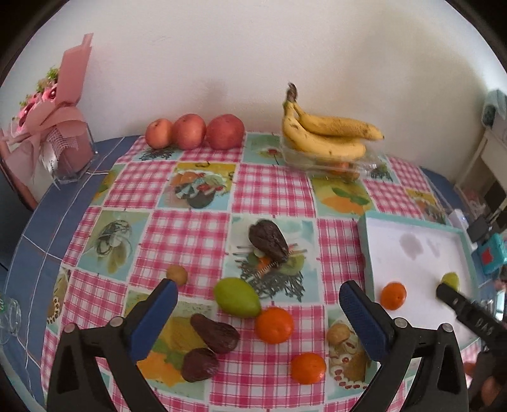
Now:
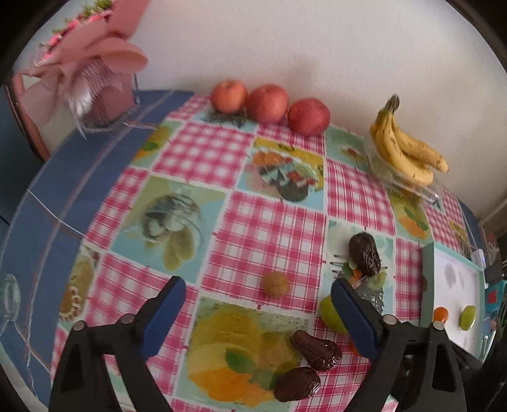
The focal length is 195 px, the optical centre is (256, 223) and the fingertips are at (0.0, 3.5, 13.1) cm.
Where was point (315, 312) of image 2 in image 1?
[216, 299]
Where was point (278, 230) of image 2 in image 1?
[185, 233]
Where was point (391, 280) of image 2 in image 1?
[313, 262]
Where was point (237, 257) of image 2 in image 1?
[154, 259]
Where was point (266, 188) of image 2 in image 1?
[179, 202]
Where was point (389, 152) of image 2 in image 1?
[292, 139]
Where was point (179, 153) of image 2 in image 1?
[121, 189]
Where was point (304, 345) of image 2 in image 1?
[200, 328]
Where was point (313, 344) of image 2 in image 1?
[208, 327]
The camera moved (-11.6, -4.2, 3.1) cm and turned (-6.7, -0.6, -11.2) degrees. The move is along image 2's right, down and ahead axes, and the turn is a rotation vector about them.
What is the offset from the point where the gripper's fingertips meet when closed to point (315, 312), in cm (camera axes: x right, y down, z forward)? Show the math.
In image 1: (216, 299)
Lens distortion: too large to triangulate
Depth: about 18.2 cm
Right of the camera: about 6.1 cm
Down from the camera: about 9.4 cm
From the fingertips = (right, down, depth) - fingertips = (6.1, 9.4, 18.2) - (0.0, 3.5, 13.1) = (6.1, 5.9, 5.1) cm
Between the fingers? no
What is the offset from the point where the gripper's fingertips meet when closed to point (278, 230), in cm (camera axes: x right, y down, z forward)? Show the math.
In image 1: (185, 233)
Lens distortion: small
With the camera's turn undone = (185, 233) rotated by (6.7, 0.6, 11.2) degrees = (189, 197)
Shift in x = 189 - 278 = -89 px
Pixels from centre = 189 - 256 = -67 px
Depth = (focal length * move right - pixels from centre * move ahead) / shift = (195 * (-11.6) - (-67) * 3.1) / (-89) = (-2262 - (-207.7)) / (-89) = -2054.3 / (-89) = 23.1 cm
Right of the camera = (x - centre x) * depth / focal length = (278 - 256) * 23.1 / 195 = 2.6 cm
Down from the camera = (y - centre y) * depth / focal length = (230 - 223) * 23.1 / 195 = 0.8 cm
From the fingertips = (right, down, depth) - fingertips = (2.6, 0.8, 23.1) - (0.0, 3.5, 13.1) = (2.6, -2.7, 10.0) cm
Between the fingers? no
